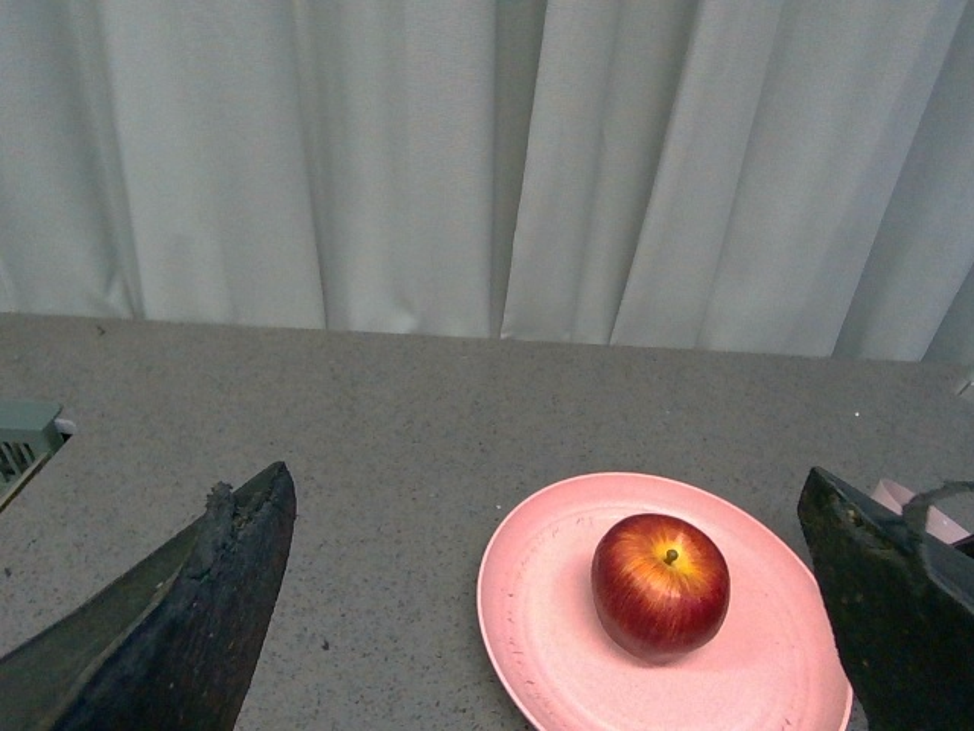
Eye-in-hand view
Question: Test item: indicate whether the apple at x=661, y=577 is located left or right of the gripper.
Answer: right

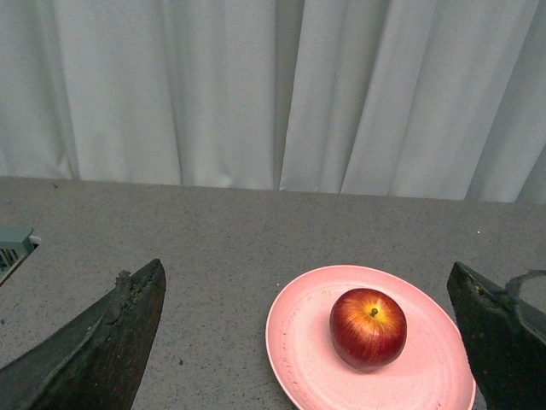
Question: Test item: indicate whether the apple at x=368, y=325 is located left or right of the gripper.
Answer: right

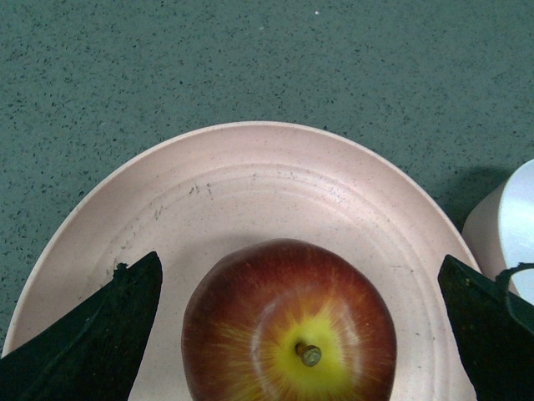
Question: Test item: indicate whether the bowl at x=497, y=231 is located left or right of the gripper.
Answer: right

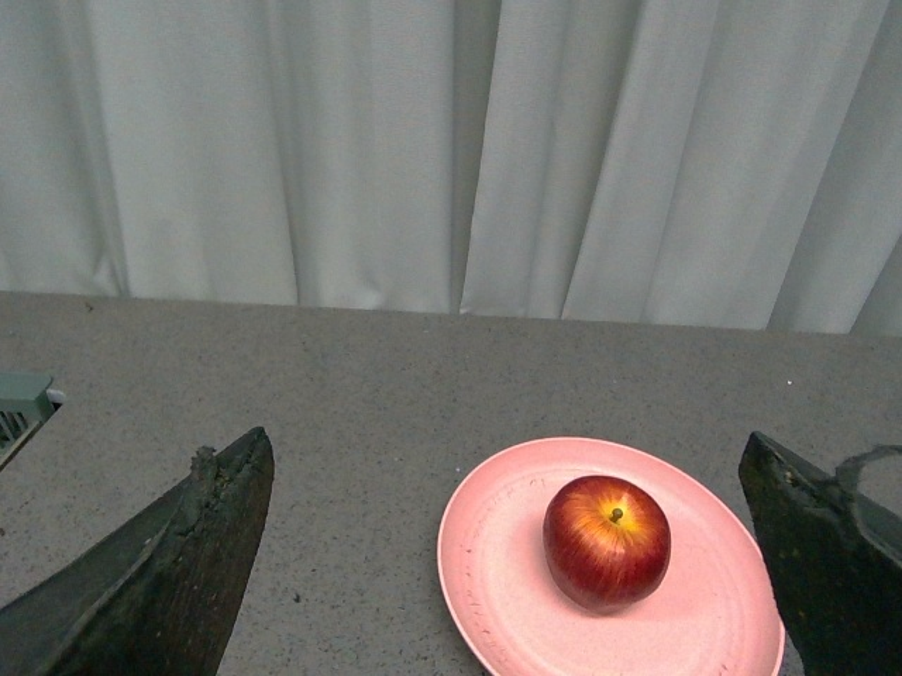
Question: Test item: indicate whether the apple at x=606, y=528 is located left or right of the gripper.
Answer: right

